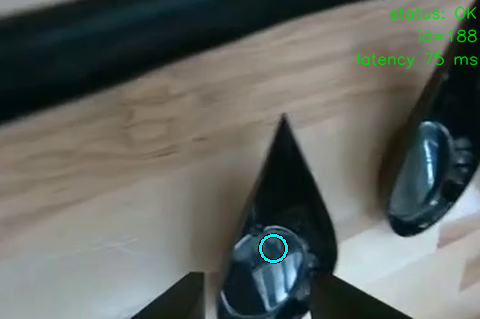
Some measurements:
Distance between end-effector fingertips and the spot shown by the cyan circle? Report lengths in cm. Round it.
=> 3 cm
